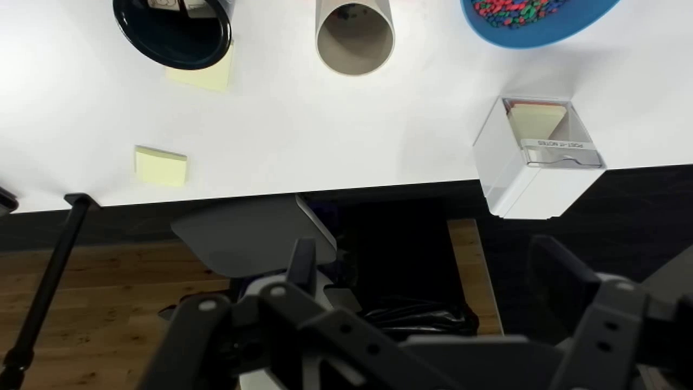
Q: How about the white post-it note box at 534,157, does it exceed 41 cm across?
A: No.
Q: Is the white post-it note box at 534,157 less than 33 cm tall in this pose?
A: Yes.
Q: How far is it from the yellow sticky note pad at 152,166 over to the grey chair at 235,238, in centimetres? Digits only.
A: 79.6
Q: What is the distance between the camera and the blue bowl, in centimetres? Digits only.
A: 42.3
